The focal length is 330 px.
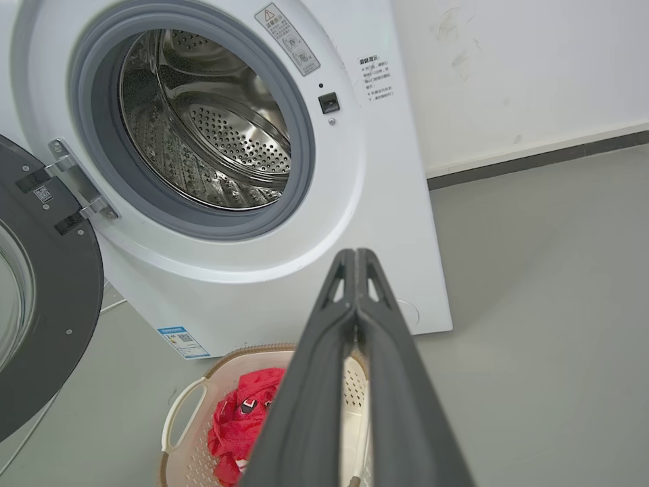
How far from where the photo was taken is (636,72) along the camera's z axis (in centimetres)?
79.8

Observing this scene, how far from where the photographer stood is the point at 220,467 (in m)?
0.537

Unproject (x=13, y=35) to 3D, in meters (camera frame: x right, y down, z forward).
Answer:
(-0.382, -0.256, 0.413)

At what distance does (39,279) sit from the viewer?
0.490m

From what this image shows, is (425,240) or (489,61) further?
(489,61)

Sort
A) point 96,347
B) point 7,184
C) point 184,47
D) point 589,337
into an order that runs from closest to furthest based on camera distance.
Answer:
1. point 7,184
2. point 589,337
3. point 184,47
4. point 96,347

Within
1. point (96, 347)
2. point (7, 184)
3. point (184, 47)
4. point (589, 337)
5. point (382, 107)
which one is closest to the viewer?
point (382, 107)

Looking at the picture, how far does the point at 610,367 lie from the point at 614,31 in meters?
0.824

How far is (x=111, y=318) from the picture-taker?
3.748 ft

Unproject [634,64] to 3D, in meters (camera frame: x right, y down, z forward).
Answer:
(0.815, -0.473, 0.790)

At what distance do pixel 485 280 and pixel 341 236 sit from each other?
409mm

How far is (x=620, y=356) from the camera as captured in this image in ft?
1.662

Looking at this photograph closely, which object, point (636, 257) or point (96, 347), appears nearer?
point (636, 257)

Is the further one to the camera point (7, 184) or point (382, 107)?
point (7, 184)

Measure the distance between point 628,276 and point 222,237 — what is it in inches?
30.40

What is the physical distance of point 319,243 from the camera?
54.7 centimetres

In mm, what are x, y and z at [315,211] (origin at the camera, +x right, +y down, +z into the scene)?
(-15, -50, 515)

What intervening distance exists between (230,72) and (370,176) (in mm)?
522

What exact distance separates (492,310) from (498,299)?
0.030 metres

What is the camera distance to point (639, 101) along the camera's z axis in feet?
2.748

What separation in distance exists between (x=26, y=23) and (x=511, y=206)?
101.7 centimetres

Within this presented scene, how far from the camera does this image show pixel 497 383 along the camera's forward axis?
54.9 cm

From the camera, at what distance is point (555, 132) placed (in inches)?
36.09
